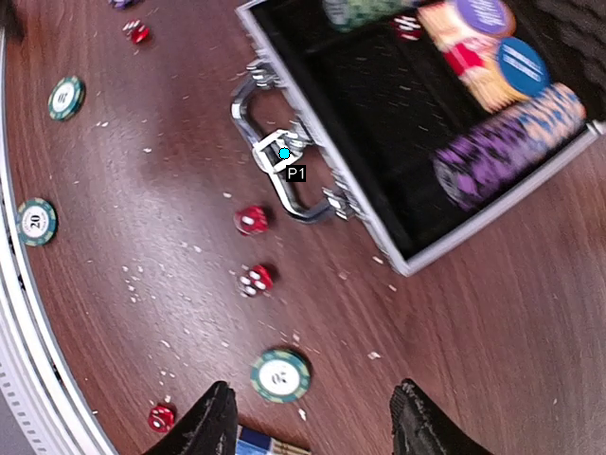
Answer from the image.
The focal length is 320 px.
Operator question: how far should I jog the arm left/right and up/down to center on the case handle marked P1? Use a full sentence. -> Getting the TCP in line with the case handle marked P1 takes 16 mm to the left and 50 mm up.
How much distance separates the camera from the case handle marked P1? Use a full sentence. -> The case handle marked P1 is at a depth of 192 mm.
